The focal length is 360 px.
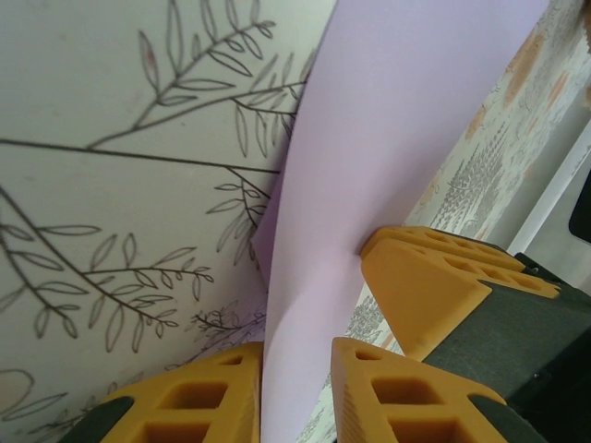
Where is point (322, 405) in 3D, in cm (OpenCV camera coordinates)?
(2.1, 12.6, 24.8)

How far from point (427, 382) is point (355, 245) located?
69 mm

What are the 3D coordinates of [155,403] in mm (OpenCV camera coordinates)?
(-24, 32, 64)

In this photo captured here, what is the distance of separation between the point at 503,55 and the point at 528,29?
0.027 metres

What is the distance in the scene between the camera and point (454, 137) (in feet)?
0.531

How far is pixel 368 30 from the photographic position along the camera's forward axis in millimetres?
76

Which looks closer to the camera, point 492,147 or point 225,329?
point 225,329

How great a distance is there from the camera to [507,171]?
1.214ft

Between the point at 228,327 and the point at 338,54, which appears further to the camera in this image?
the point at 228,327

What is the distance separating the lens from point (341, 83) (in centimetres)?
7.8

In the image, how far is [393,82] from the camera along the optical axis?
0.094 metres

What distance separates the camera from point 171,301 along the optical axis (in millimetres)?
72

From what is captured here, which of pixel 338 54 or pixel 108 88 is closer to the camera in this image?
pixel 108 88

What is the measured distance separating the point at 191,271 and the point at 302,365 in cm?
8.6

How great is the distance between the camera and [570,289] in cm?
13.1

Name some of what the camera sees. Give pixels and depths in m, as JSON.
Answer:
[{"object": "paper", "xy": [416, 111], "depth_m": 0.114}]

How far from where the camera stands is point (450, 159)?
0.178 meters

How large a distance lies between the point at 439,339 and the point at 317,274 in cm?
4.3
